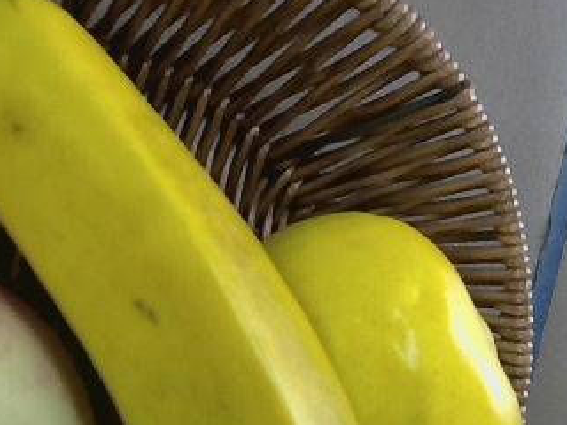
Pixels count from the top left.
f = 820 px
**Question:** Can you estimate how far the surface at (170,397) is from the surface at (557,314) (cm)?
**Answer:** 19.8cm

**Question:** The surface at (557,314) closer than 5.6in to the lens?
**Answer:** No

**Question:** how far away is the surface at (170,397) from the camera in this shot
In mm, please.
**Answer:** 125mm

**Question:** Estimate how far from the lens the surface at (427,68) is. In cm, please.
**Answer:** 19.2cm

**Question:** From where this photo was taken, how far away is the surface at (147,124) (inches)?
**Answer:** 5.2in

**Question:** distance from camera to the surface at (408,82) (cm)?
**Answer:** 19.7cm

